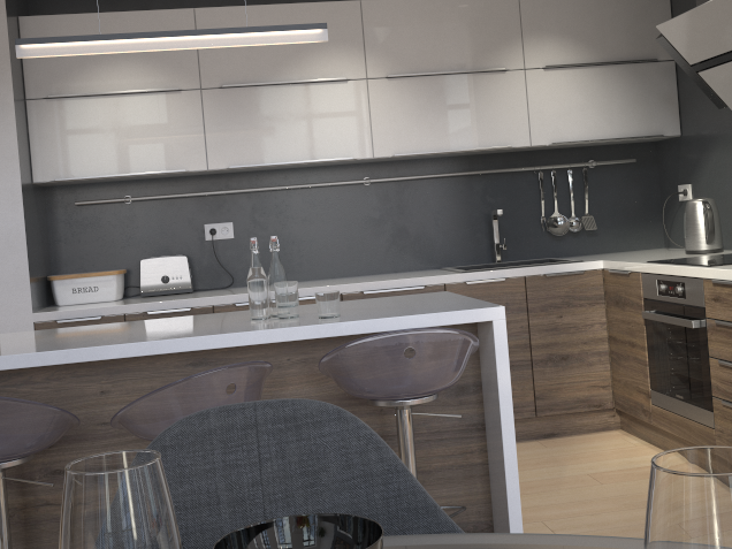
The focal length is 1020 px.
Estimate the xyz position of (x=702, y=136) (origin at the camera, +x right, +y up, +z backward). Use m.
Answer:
(1.70, 0.70, -5.10)

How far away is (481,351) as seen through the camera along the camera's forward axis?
3.26 m

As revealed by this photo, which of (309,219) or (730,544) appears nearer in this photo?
(730,544)

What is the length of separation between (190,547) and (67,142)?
150 inches

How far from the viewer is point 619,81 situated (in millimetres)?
5270

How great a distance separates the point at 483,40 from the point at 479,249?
112 centimetres

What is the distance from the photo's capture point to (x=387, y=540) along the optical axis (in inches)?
46.7

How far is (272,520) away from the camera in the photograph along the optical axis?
41.1 inches

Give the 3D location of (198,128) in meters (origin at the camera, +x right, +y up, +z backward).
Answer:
(-0.82, 0.71, -4.98)

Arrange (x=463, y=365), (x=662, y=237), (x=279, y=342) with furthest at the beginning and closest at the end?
1. (x=662, y=237)
2. (x=279, y=342)
3. (x=463, y=365)

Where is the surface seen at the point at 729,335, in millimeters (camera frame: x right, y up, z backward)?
(1358, -228, -3801)

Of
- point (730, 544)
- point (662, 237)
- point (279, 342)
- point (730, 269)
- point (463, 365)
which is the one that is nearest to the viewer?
point (730, 544)

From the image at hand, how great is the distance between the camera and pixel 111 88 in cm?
491

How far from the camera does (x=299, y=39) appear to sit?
336 cm

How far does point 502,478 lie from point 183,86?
8.90 ft

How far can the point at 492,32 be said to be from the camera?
5.17 meters

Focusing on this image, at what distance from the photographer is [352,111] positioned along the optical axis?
508cm

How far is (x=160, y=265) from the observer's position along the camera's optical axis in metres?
5.12

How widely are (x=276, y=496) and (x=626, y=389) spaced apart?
12.1ft

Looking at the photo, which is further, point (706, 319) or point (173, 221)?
point (173, 221)

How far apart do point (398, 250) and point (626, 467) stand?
1733mm

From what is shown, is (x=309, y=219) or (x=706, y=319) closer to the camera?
(x=706, y=319)

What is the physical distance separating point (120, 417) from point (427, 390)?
842 mm
